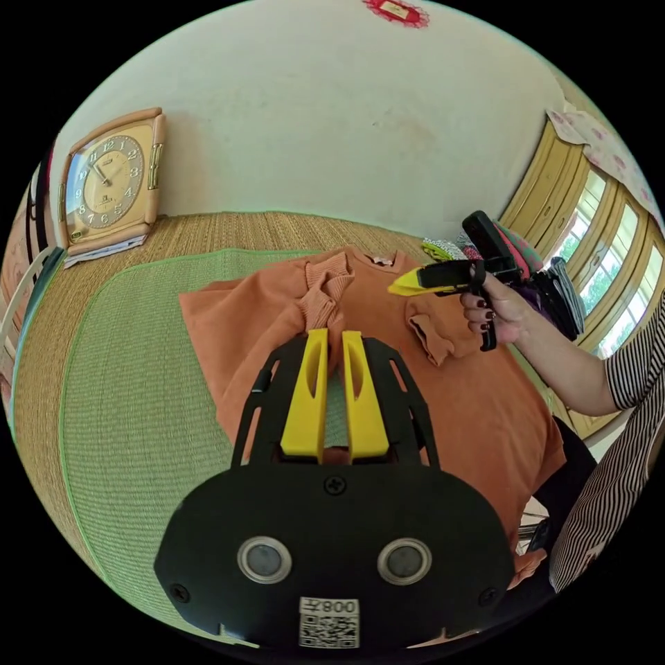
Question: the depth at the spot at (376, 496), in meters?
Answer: 0.044 meters

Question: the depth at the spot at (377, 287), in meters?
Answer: 0.484 meters

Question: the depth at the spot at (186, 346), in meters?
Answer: 0.255 meters

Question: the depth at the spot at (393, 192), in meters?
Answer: 0.736 meters

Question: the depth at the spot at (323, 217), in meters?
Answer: 0.700 meters

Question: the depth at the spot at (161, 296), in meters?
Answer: 0.279 meters

